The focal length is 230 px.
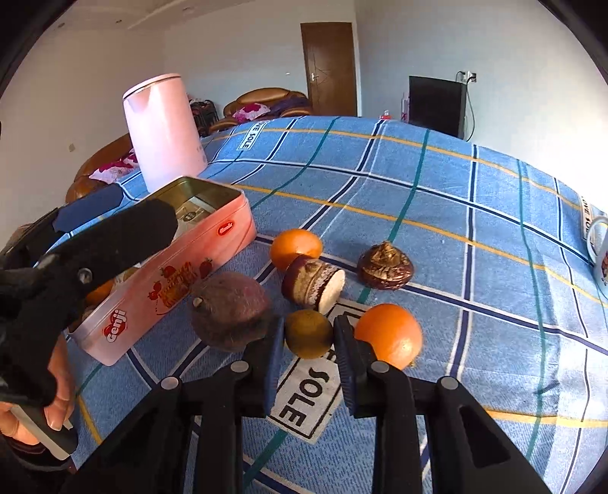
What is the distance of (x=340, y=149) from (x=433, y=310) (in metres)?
0.270

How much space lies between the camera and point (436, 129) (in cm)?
129.8

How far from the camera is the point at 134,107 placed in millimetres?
245

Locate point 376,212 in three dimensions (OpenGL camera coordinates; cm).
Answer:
(7.4, 5.2, -23.4)

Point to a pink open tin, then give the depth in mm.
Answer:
(163, 289), 157 mm

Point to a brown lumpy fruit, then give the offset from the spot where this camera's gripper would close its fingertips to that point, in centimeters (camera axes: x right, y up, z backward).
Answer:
(386, 266), offset (5.4, 3.3, -2.6)

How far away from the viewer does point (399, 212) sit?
0.756 feet

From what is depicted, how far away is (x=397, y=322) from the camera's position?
113mm

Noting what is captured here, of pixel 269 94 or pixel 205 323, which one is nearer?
pixel 205 323

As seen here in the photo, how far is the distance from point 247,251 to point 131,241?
15.3cm

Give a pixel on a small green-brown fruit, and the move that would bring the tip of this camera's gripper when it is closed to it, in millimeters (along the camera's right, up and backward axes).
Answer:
(309,333), offset (0, 2, 22)

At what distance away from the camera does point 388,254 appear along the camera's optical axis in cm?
15.8

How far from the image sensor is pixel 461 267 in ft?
0.559

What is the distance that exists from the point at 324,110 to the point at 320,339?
4.509 metres

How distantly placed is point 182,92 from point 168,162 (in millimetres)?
136

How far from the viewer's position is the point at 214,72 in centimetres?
283.0

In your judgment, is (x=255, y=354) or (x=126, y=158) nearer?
(x=255, y=354)

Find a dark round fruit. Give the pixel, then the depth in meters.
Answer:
(230,310), 0.118 meters

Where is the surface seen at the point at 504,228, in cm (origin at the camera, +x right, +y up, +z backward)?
(23.1, 3.9, -19.9)

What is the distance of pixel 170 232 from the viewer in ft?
0.237
